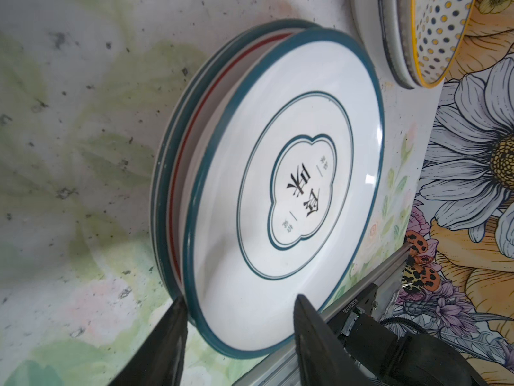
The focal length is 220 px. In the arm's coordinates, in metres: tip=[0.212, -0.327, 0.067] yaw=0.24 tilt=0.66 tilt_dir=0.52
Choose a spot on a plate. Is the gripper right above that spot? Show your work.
Plate: pixel (280, 188)
Where the gripper would land: (223, 286)
Offset right in the image ~ 0.051 m
Offset up in the image ~ 0.035 m
Image right, in the arm's axes = (cos(yaw), sin(yaw)) = (cos(0.24), sin(0.24)) = (0.971, 0.238)
Image up, in the arm's axes = (-sin(yaw), cos(yaw)) = (-0.238, 0.971)
Move = offset right * image right + offset up * image up = 0.051 * (0.971, 0.238) + 0.035 * (-0.238, 0.971) = (0.041, 0.046) m
Goal = tip + move = (0.212, -0.327) + (0.041, 0.046) = (0.253, -0.281) m
Length of the move = sqrt(0.041**2 + 0.046**2) = 0.062 m
Lined up (within 0.02 m)? 0.062 >= 0.02, so no
